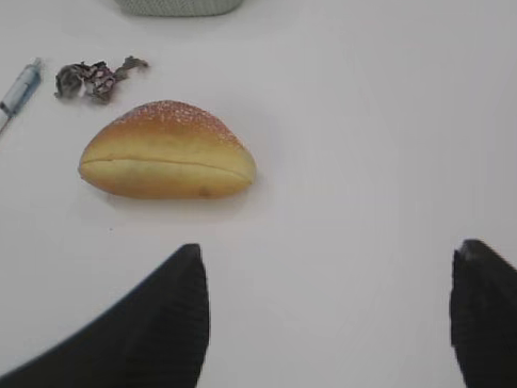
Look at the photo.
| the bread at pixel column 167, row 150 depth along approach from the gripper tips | 21.3 centimeters. |
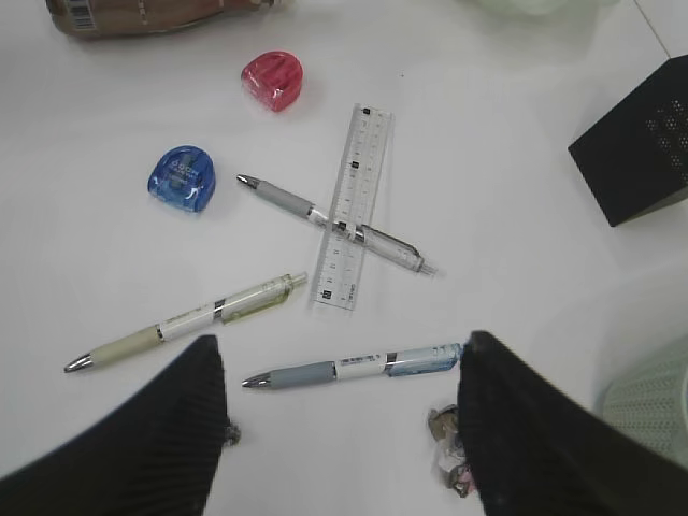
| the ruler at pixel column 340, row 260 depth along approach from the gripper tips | 21.6 centimeters. |
